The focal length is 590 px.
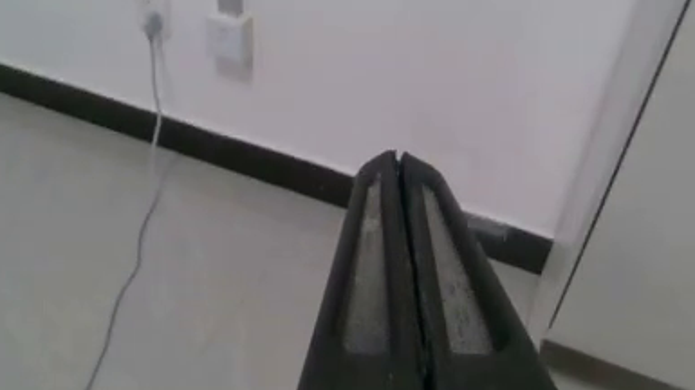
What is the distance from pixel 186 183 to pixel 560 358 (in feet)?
2.052

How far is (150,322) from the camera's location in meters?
0.791

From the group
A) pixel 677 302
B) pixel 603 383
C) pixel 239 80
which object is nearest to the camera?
pixel 677 302

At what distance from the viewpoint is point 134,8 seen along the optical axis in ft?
3.026

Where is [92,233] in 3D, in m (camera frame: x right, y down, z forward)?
(-0.393, 0.059, 0.898)

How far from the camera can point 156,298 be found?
817 mm

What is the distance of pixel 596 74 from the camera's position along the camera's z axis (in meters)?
0.710

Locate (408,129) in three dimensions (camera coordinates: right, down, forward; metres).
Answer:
(0.086, -0.096, 0.850)

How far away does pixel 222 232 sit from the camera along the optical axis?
90.4cm

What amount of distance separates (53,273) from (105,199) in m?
0.150

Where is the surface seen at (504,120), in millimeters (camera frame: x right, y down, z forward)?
(209, -101, 788)

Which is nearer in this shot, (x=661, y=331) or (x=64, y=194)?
(x=661, y=331)

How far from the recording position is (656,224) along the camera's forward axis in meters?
0.526

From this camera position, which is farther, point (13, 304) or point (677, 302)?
point (13, 304)

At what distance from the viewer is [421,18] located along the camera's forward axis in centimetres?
76.0

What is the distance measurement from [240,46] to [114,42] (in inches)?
10.36

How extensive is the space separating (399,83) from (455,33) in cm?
10.7

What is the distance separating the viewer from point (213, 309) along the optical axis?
0.807 meters

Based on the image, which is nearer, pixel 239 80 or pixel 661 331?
pixel 661 331

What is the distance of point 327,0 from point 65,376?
1.943 ft

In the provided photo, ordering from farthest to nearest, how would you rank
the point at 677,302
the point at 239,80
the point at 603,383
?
the point at 239,80 → the point at 603,383 → the point at 677,302

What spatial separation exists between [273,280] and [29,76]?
0.643 metres

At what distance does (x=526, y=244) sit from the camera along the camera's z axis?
87.7 centimetres
